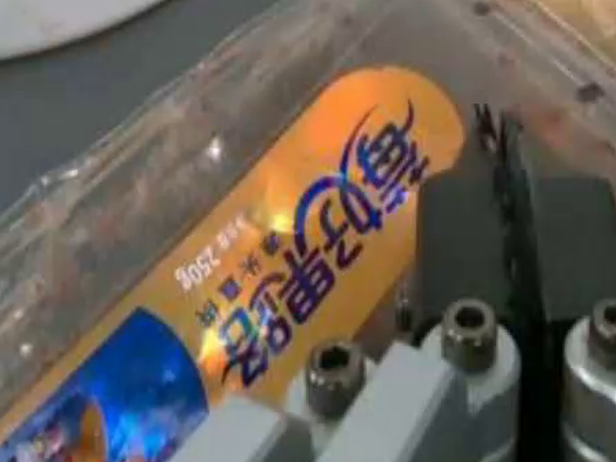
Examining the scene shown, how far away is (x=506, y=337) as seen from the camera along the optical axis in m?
0.09

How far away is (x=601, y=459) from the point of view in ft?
0.28

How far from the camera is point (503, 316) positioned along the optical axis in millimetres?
94

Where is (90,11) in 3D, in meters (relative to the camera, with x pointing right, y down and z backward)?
(-0.065, -0.051, -0.218)

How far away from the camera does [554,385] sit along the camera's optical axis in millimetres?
93

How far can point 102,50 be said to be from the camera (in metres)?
0.22

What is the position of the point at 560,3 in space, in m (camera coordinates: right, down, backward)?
(0.069, -0.047, -0.172)

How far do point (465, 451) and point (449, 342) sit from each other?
11 millimetres

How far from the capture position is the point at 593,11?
0.17 m

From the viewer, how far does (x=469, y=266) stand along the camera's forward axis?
4.02 inches

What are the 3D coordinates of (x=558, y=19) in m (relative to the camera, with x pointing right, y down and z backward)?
(0.069, -0.043, -0.173)

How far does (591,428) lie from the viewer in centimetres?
8.5

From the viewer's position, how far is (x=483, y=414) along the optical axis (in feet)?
0.28

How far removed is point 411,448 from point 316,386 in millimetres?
21
